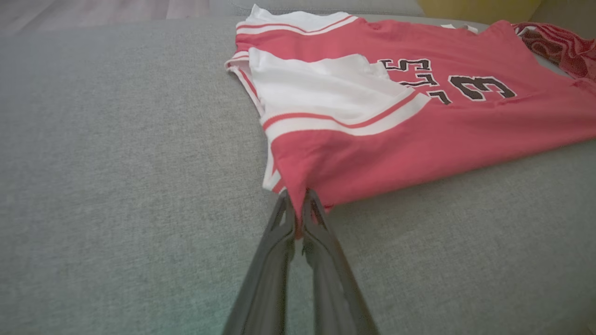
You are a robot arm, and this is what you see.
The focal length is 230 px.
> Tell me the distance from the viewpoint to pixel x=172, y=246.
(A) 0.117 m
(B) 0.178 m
(A)
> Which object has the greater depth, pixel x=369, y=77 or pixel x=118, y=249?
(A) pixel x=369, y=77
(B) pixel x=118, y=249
(A)
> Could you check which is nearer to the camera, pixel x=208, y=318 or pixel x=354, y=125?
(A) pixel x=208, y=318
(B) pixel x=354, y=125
(A)
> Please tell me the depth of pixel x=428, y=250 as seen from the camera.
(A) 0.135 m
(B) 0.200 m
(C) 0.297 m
(A)
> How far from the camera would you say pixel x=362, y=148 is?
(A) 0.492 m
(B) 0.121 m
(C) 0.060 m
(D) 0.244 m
(B)
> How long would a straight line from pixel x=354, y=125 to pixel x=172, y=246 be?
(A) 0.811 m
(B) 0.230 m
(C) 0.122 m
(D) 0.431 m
(C)
